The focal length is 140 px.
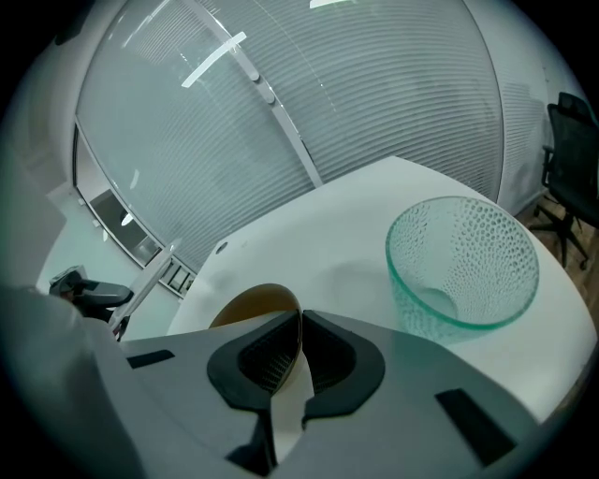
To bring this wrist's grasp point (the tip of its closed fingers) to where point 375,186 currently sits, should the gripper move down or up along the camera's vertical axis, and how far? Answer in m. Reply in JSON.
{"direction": "up", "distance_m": 0.171}

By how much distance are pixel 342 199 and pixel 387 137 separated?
0.357 metres

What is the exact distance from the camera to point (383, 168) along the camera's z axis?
0.323m

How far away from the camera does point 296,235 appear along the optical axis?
0.302m

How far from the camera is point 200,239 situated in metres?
0.718

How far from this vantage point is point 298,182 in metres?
0.532

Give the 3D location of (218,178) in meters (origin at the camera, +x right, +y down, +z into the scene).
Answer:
(-0.338, -0.257, 0.515)

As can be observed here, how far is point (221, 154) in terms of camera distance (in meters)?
0.458

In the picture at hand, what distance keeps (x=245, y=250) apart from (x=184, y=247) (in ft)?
2.279

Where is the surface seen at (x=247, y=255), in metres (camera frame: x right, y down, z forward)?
(-0.136, 0.043, 0.355)

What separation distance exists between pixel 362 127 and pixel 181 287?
2.380m

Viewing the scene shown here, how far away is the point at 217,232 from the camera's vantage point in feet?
2.258

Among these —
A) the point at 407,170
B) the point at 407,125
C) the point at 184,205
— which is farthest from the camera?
the point at 184,205

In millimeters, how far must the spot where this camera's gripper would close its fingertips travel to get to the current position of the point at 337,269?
100

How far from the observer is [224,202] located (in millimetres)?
585

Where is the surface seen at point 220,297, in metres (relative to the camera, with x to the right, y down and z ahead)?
(-0.179, 0.131, 0.282)

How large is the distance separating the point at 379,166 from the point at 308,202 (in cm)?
23.2

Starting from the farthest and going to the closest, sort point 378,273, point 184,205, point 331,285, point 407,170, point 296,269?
point 184,205
point 407,170
point 296,269
point 331,285
point 378,273

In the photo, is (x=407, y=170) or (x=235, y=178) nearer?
(x=407, y=170)

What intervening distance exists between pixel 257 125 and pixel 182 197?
49.6 centimetres

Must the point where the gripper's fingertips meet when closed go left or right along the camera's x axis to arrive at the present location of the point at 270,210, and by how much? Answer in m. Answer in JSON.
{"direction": "left", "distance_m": 0.123}

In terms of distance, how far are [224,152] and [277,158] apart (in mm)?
213

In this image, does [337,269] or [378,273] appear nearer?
[378,273]

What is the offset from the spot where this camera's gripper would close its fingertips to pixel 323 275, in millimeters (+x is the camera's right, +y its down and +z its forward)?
(41, -3, 84)

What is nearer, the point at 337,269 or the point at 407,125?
the point at 337,269

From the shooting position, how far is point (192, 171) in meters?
0.487

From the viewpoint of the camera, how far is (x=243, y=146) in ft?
1.460
